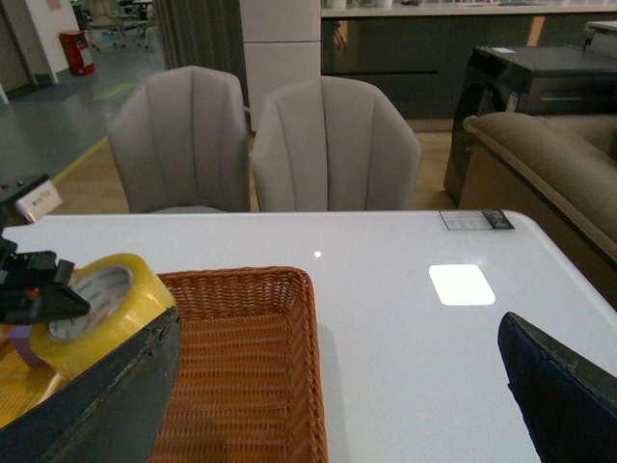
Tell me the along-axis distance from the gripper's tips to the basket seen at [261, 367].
24.8 centimetres
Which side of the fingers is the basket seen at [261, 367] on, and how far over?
6.6 centimetres left
